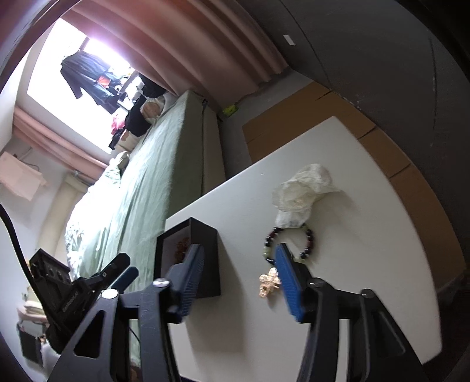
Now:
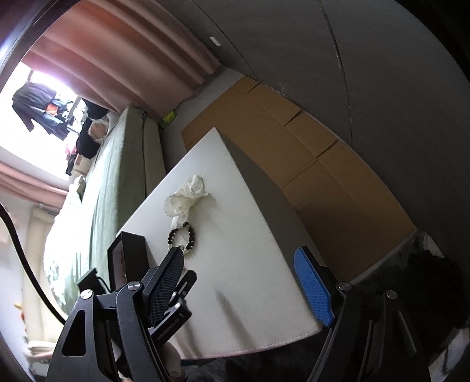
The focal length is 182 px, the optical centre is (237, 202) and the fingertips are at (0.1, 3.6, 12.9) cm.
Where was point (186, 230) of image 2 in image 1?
[301, 232]
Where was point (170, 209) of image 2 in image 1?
[281, 200]
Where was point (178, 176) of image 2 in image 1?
[278, 165]
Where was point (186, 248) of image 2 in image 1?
[301, 256]
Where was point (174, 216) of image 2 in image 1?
[285, 210]
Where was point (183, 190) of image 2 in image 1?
[307, 179]
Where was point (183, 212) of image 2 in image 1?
[304, 208]
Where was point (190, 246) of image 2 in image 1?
[305, 254]
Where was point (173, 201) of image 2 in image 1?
[289, 190]
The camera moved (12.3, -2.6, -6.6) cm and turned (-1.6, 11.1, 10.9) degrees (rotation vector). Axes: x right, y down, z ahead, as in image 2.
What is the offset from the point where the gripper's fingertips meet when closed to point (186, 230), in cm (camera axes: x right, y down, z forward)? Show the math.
In image 1: (301, 232)
Lens distortion: small
With the camera's turn undone = (301, 232) rotated by (1.6, -11.1, -10.9) degrees = (267, 217)
Shift in x = 267 − 186 = 81 px
Pixels from centre = 267 − 237 = 30 px
Depth = (focal length × move right − pixels from centre × move ahead) ÷ shift = (182 × 12.3 − 30 × (-6.6)) ÷ 81 = (2238.6 − (-198)) ÷ 81 = 2436.6 ÷ 81 = 30.1 cm
Right of the camera ≈ -8.7 cm
Down from the camera ≈ 4.8 cm
Offset = (right, down, depth) − fingertips = (-8.7, 4.8, 30.1) − (0.1, 3.6, 12.9) = (-8.8, 1.2, 17.2) cm
Is that point where the fingertips would close? no
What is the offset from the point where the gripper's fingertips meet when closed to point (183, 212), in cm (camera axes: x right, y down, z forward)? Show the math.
In image 1: (304, 208)
Lens distortion: small
With the camera's turn undone = (304, 208) rotated by (1.6, -11.1, -10.9) degrees = (266, 194)
Shift in x = 266 − 183 = 83 px
Pixels from centre = 266 − 237 = 29 px
Depth = (focal length × move right − pixels from centre × move ahead) ÷ shift = (182 × 12.3 − 29 × (-6.6)) ÷ 83 = (2238.6 − (-191.4)) ÷ 83 = 2430 ÷ 83 = 29.3 cm
Right of the camera ≈ -8.9 cm
Down from the camera ≈ 1.8 cm
Offset = (right, down, depth) − fingertips = (-8.9, 1.8, 29.3) − (0.1, 3.6, 12.9) = (-9.0, -1.8, 16.4) cm
Is that point where the fingertips would close? no
